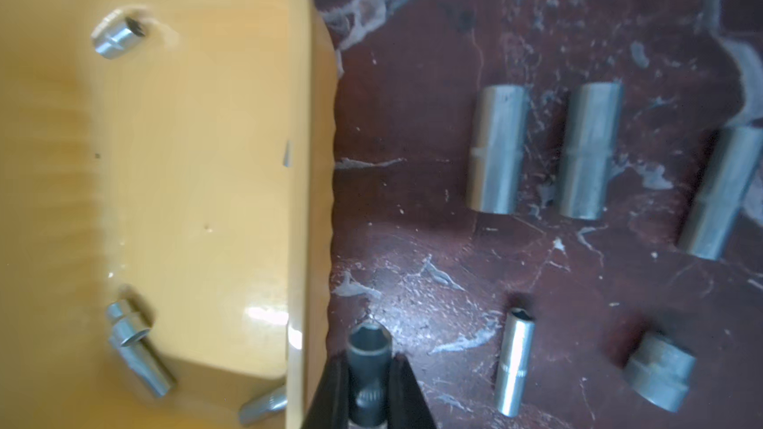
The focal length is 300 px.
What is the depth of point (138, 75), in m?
0.16
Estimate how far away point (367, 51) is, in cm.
13.7
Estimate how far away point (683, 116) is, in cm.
11.8
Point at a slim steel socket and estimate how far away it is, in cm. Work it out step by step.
Location: (512, 368)
Edge pixels: (505, 414), (521, 309)
Span in pixels = √((521 − 505)² + (414 − 309)²) = 106 px
True span ≈ 4.9 cm
Distance from the camera = focal length × true span / span in pixels = 300 × 4.9 / 106 = 13.9 cm
